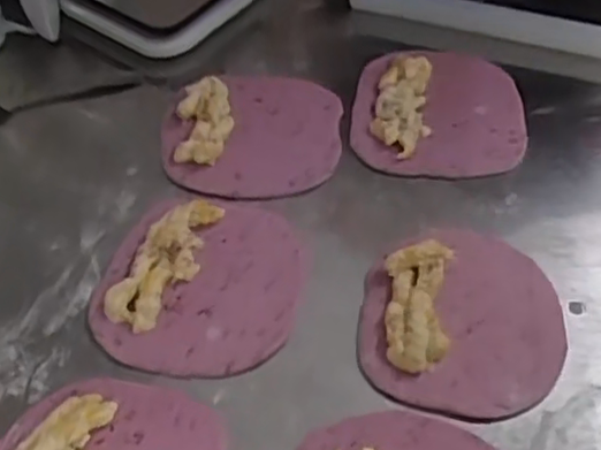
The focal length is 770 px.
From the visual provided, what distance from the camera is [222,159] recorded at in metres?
0.591

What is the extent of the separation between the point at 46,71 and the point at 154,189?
0.678 feet

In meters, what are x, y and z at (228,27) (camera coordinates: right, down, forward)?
(-0.062, -0.171, 0.667)

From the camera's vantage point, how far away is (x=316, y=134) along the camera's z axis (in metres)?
0.610

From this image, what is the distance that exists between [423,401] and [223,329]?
0.134 metres

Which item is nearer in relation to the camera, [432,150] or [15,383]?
[15,383]

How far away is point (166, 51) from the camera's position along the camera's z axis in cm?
65.8

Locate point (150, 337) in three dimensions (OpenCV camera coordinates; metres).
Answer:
(-0.097, 0.073, 0.495)

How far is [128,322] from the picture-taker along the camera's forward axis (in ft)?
1.636

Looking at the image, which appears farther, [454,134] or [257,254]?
[454,134]

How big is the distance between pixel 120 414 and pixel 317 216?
19.6 centimetres

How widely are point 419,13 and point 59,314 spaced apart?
1.338 ft

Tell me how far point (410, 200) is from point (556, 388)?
0.171 m

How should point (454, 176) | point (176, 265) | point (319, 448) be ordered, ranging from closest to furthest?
point (319, 448) → point (176, 265) → point (454, 176)

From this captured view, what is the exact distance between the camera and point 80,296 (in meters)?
0.518

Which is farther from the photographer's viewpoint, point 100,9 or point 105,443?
point 100,9

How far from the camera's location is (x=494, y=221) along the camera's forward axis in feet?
1.854

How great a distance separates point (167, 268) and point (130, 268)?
0.025 meters

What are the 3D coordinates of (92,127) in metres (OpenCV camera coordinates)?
(-0.203, -0.096, 0.754)

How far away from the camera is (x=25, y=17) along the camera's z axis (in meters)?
0.662

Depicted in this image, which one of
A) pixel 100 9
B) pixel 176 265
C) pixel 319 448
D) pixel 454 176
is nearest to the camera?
pixel 319 448

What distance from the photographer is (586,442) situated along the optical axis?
1.497 ft

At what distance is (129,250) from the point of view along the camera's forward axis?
1.755 ft
